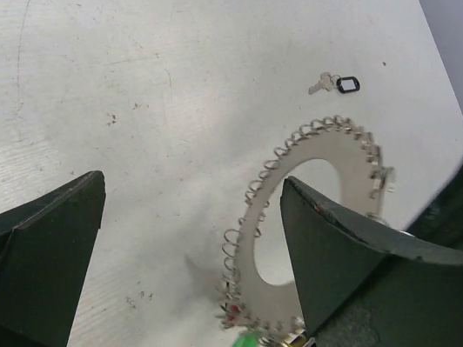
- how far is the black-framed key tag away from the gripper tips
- 38.7 cm.
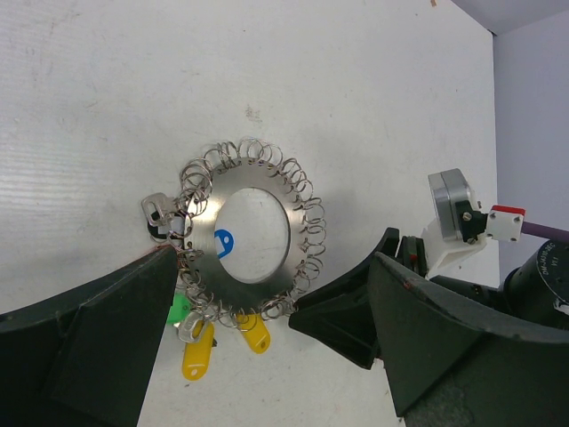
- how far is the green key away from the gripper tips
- 15.0 cm.
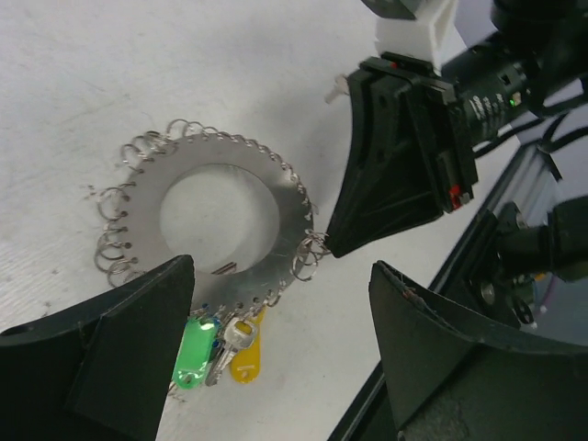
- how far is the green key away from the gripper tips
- 13.9 cm.
